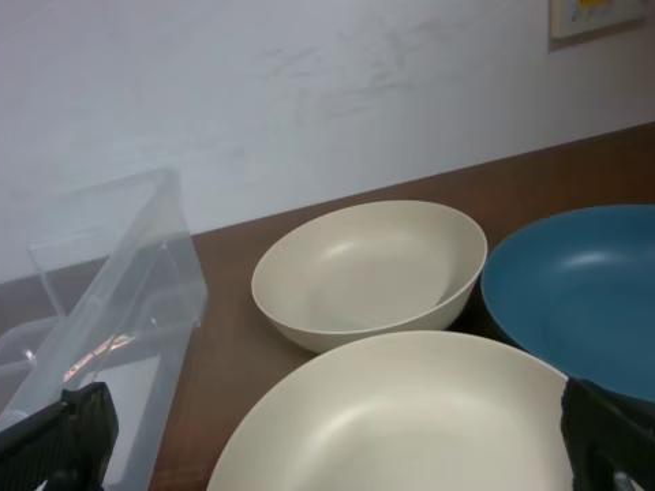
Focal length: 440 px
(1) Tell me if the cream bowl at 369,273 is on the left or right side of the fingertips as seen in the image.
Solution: right
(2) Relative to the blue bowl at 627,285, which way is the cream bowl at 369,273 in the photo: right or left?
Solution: left
